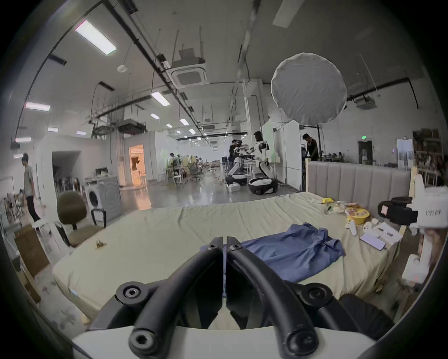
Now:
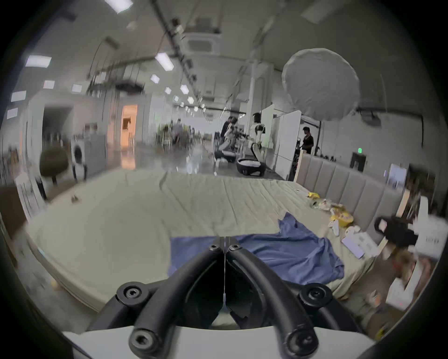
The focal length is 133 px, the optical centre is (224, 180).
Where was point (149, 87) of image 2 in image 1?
[151, 125]
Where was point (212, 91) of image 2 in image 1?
[211, 119]
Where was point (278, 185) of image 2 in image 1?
[290, 200]
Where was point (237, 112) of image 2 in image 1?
[239, 133]
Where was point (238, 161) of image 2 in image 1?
[249, 182]
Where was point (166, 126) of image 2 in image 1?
[174, 160]
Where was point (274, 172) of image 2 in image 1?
[287, 185]
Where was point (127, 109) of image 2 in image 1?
[134, 149]
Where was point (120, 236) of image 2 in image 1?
[149, 273]
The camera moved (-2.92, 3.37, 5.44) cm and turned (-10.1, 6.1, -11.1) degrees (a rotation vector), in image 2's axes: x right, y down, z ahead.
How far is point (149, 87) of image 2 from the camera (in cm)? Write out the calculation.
Match in image 1: (151, 125)
Lens distortion: too large to triangulate
Depth by eye ≈ 546.5 cm
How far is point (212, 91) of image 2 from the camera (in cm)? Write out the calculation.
Match in image 1: (211, 119)
Lens distortion: too large to triangulate
Depth by eye ≈ 680.1 cm
